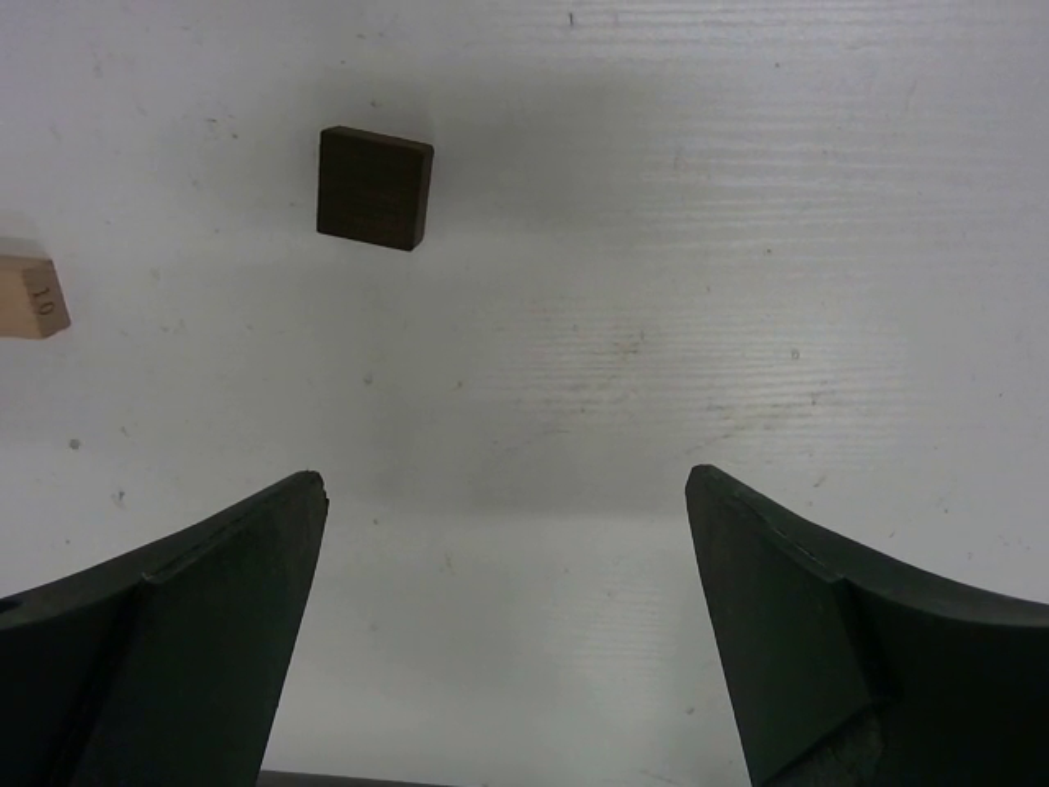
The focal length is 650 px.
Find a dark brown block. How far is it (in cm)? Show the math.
Location: (372, 192)
Endpoints: (320, 181), (427, 196)
Apparent span = sqrt((427 - 320)^2 + (196 - 181)^2) = 108 px
True span: about 3.1 cm
Depth = focal length * true span / apparent span = 650 * 3.1 / 108 = 18.7 cm
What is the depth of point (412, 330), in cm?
22.0
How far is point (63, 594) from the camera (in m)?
0.080
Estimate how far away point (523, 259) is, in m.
0.205
